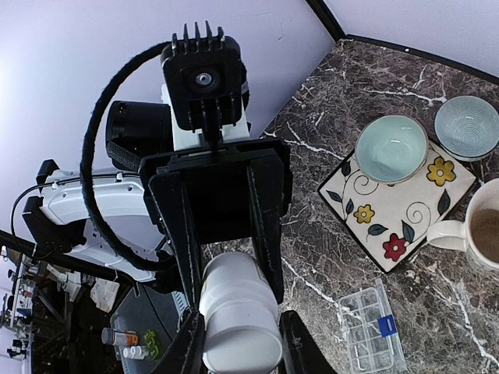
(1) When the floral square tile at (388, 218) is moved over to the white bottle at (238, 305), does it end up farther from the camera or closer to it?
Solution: closer
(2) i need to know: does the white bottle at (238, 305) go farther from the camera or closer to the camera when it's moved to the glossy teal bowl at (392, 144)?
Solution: farther
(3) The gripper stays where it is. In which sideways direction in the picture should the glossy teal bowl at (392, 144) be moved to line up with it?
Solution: left
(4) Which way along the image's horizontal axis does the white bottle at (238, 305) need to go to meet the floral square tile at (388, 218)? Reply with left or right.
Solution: right
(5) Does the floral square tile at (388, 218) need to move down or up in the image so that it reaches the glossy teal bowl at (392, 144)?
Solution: up
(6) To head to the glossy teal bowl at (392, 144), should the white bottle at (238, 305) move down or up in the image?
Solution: up
